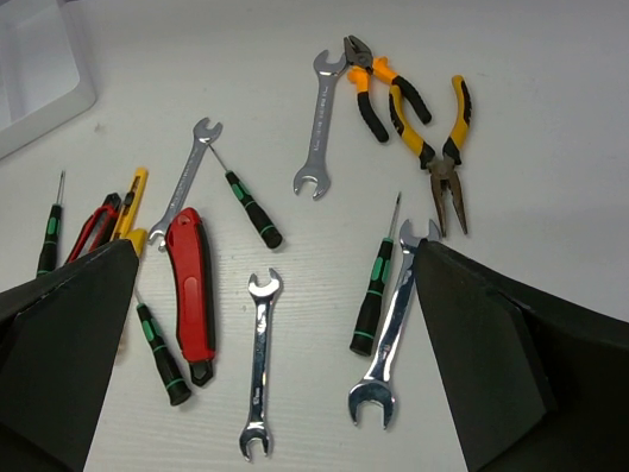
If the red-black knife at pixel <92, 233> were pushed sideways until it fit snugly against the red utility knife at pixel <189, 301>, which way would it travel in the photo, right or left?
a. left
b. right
b
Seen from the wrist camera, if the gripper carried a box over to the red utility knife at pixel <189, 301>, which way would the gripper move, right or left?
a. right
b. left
b
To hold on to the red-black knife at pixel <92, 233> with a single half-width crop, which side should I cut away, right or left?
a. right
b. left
a
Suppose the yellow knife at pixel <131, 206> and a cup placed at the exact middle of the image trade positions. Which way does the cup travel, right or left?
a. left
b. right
a
